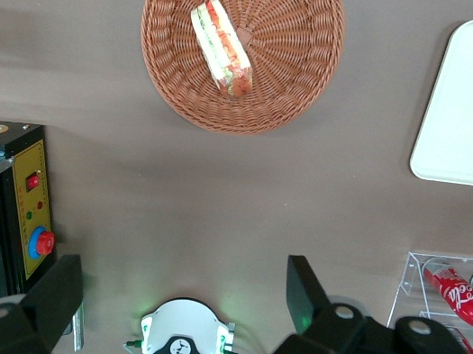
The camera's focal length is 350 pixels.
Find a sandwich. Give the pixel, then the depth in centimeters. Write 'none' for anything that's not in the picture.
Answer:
(222, 50), 46.0cm
